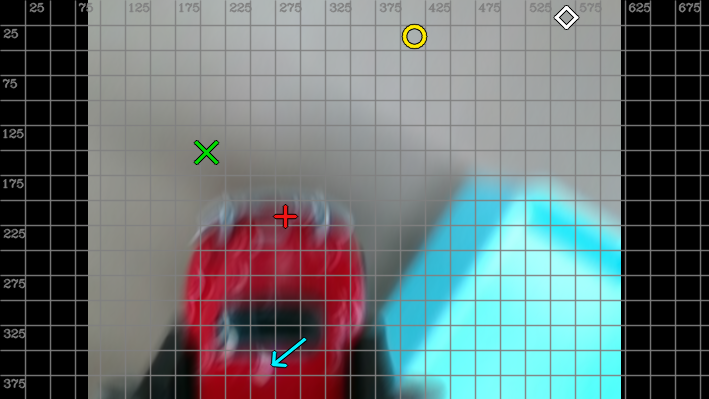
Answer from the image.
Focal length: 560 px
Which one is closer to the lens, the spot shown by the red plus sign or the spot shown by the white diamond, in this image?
The spot shown by the red plus sign.

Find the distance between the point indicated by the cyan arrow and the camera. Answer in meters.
About 0.124 m.

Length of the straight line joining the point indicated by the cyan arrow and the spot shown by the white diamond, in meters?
About 0.317 m.

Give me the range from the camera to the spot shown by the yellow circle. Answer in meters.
About 0.348 m.

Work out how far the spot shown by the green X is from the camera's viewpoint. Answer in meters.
About 0.348 m.

